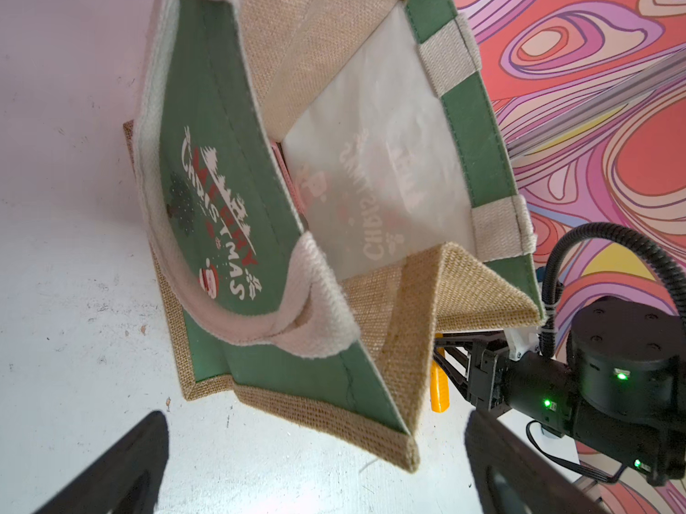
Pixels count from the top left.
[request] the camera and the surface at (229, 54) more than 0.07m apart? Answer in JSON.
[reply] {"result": true}
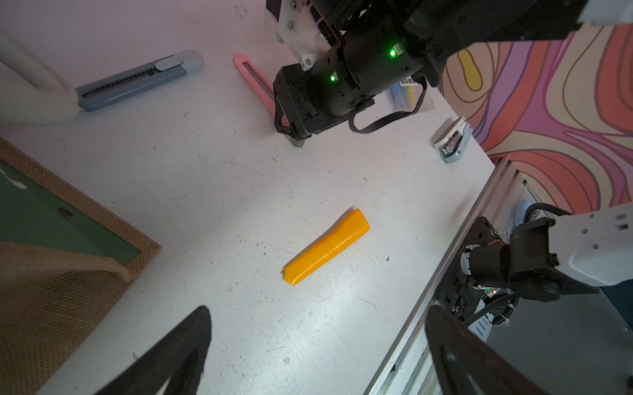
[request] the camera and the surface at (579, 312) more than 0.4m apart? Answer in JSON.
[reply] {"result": true}
